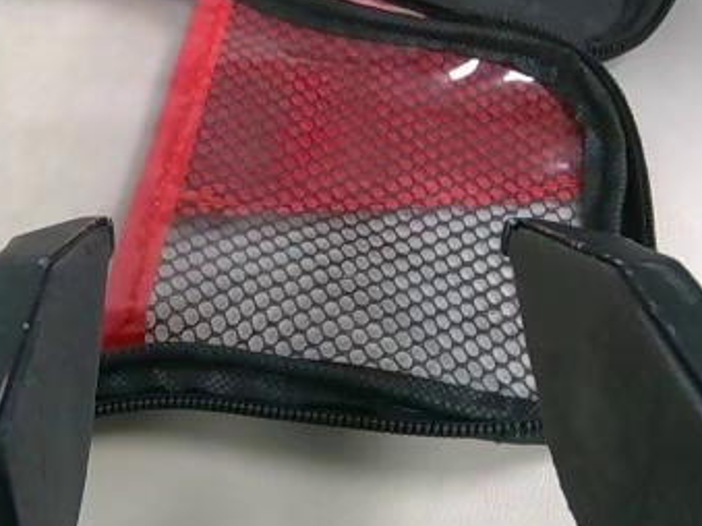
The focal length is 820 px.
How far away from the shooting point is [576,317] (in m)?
0.091

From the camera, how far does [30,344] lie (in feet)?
0.221

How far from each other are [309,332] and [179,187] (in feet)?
0.156

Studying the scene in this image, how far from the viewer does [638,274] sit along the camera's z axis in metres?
0.081

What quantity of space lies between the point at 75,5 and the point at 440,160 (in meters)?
0.124

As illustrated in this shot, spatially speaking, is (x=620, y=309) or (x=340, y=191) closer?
(x=620, y=309)

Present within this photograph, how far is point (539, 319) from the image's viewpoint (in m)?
0.102

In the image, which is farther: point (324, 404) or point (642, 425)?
point (324, 404)

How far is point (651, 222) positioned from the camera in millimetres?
188

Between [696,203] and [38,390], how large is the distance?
182 mm

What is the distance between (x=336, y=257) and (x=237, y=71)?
0.203 feet

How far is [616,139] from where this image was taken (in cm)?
19.4

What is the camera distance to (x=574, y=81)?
205 mm

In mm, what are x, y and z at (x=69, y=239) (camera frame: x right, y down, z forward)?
(-30, -2, 85)

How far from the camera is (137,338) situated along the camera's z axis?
0.159m

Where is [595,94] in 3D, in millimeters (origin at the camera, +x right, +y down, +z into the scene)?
(58, -41, 201)

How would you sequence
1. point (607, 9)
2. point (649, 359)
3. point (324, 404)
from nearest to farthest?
point (649, 359) → point (324, 404) → point (607, 9)

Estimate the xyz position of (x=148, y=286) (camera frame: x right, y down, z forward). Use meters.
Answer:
(-0.042, 0.005, 0.167)

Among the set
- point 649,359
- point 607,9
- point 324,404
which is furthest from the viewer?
point 607,9

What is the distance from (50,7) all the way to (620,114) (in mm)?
163

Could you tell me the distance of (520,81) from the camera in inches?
8.25

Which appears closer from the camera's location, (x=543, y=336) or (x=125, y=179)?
(x=543, y=336)
